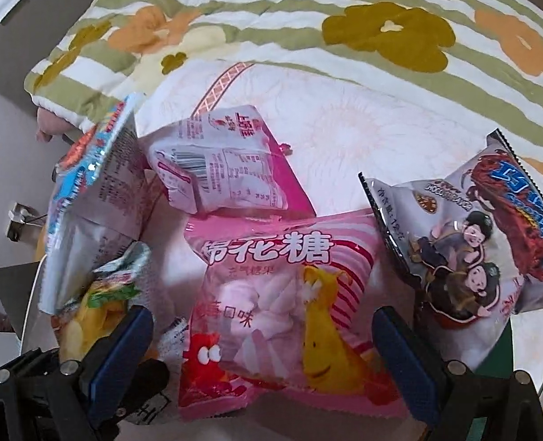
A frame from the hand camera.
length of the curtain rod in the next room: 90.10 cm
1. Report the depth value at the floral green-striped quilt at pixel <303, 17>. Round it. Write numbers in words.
forty-six centimetres
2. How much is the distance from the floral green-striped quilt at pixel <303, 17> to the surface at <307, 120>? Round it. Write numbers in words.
forty-two centimetres
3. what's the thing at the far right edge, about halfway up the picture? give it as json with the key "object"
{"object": "silver and red wrapped candy"}
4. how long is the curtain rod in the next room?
90.10 cm
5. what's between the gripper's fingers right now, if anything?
a pink wrapped candy
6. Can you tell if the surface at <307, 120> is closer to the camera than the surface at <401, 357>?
no
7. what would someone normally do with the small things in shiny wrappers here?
they'd unwrap them and eat them as a sweet snack.
